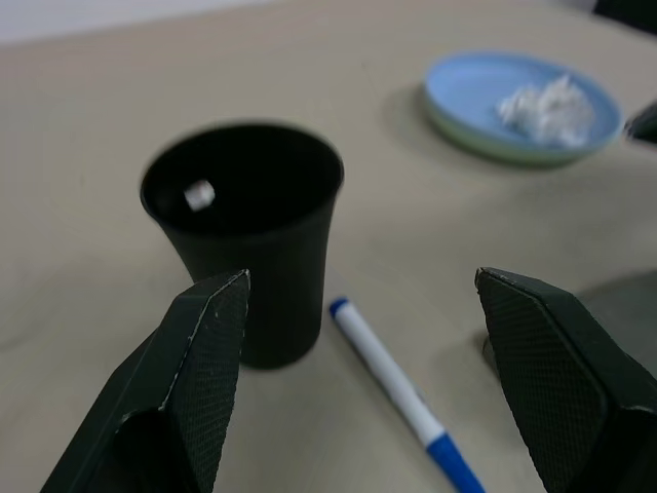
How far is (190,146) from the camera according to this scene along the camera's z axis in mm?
192

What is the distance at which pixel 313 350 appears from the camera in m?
0.238

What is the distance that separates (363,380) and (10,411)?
18.9cm

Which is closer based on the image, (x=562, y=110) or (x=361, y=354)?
(x=361, y=354)

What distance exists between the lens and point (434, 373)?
8.95 inches

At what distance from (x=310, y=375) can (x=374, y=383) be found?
0.117 ft

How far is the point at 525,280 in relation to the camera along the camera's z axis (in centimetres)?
8.7

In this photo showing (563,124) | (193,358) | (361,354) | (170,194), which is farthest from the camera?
(563,124)

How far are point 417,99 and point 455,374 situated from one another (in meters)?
0.333

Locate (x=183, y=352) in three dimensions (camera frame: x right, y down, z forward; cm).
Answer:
(-2.3, 1.6, 6.3)

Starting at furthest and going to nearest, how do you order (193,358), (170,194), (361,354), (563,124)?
(563,124), (361,354), (170,194), (193,358)

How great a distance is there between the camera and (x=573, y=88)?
1.264 ft

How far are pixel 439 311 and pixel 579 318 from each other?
0.619 feet

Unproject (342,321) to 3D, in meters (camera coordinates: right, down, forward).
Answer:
(0.006, 0.044, 0.246)

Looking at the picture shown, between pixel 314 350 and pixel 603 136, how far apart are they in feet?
1.079

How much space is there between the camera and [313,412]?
21.3 cm

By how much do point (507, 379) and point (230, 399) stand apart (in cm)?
5.9

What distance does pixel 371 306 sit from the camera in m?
0.260

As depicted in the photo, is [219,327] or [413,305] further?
[413,305]

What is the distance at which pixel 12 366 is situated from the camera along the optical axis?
0.228 m

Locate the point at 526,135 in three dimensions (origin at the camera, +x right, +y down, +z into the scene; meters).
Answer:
(0.183, -0.109, 0.380)

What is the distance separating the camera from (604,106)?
1.320 feet

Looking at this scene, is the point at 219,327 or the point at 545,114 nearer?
the point at 219,327
